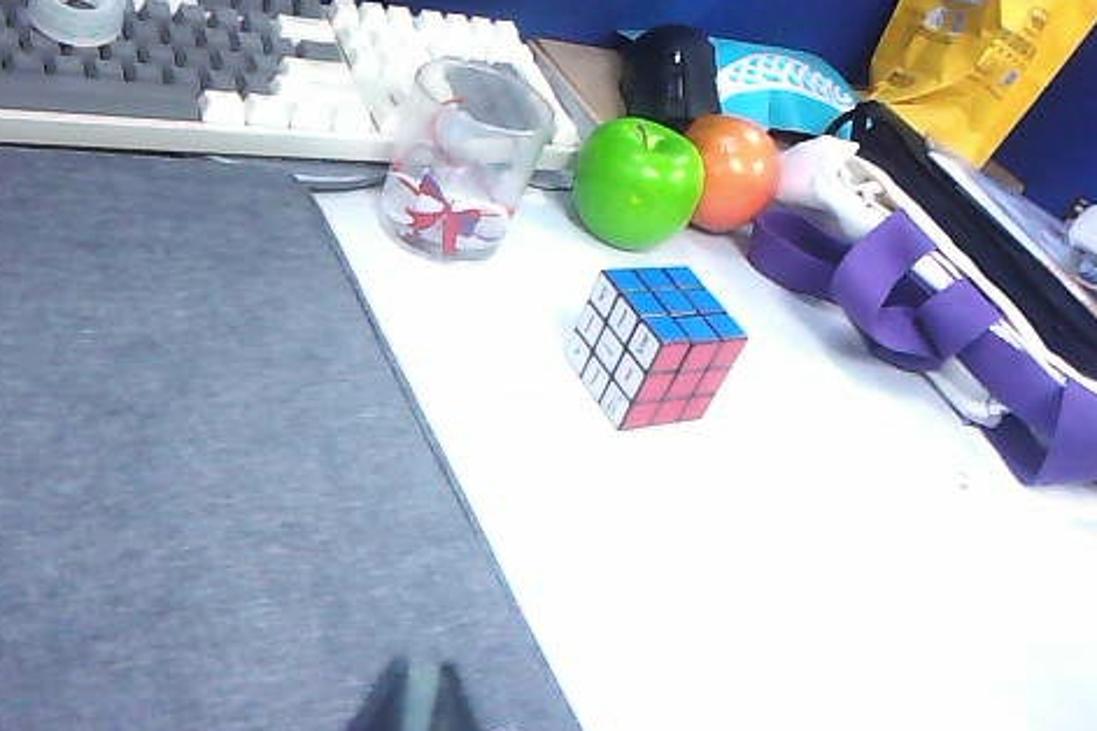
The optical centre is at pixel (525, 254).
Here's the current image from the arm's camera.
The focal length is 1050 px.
What is the 3D position of the apple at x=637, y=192 relative to the camera, given as x, y, z in centimetres with axes x right, y up, z backward?
[6.6, 3.7, -62.6]

